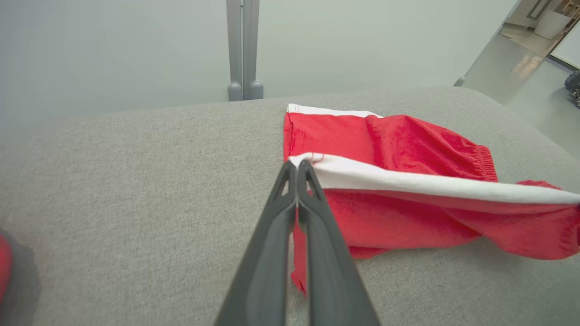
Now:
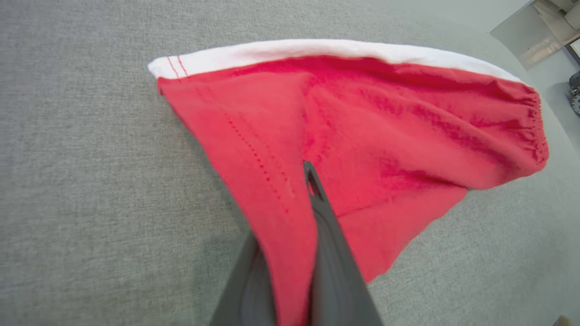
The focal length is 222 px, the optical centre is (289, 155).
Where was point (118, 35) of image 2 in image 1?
[202, 183]
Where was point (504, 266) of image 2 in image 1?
[528, 291]
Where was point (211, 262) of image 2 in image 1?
out of view
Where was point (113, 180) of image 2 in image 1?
[221, 281]
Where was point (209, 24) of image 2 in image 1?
[252, 159]
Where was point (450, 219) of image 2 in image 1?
[463, 261]
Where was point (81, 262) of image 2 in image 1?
out of view
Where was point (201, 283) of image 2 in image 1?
out of view
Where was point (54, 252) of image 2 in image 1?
out of view
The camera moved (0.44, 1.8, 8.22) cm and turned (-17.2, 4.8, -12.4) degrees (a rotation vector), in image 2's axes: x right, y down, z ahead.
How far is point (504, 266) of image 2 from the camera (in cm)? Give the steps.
Same point in image 1: (528, 291)
Lens distortion: too large to triangulate
Estimated depth ≈ 19.6 cm
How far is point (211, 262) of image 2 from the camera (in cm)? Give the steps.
Same point in image 1: out of view, so can't triangulate
Estimated depth ≈ 11.6 cm
